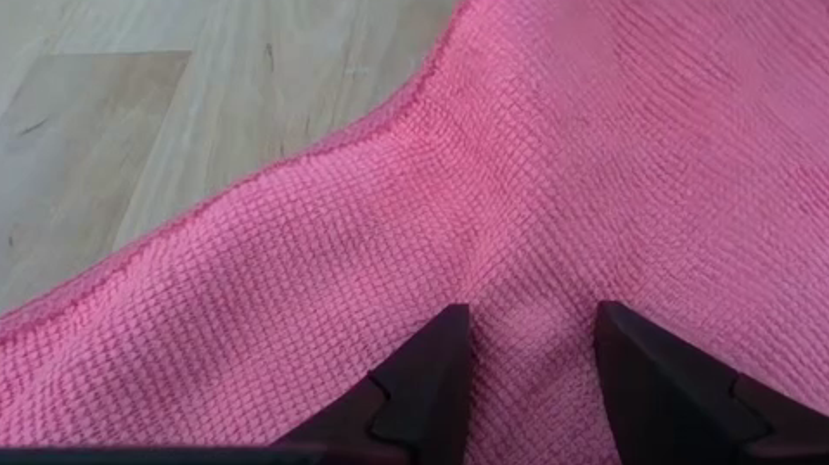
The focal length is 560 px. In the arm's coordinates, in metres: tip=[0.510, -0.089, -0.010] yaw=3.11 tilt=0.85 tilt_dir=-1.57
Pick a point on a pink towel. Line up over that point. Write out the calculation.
Pink towel: pixel (530, 386)
Where the gripper would land: (535, 331)
Gap right in the picture ≈ -0.002 m
Gap up in the picture ≈ -0.011 m
Picture right, in the arm's axes = (cos(yaw), sin(yaw)) = (cos(3.11), sin(3.11)) = (-1.000, 0.032)
Picture up, in the arm's axes = (-sin(yaw), cos(yaw)) = (-0.032, -1.000)
Move = gap right × picture right + gap up × picture up = -0.002 × (-1.000, 0.032) + (-0.011) × (-0.032, -1.000) = (0.002, 0.011) m
Target = tip + move = (0.510, -0.089) + (0.002, 0.011) = (0.512, -0.078) m
Length of the move = √(0.002² + 0.011²) = 0.011 m
Already lined up (within 0.02 m)? 0.011 < 0.02, so yes
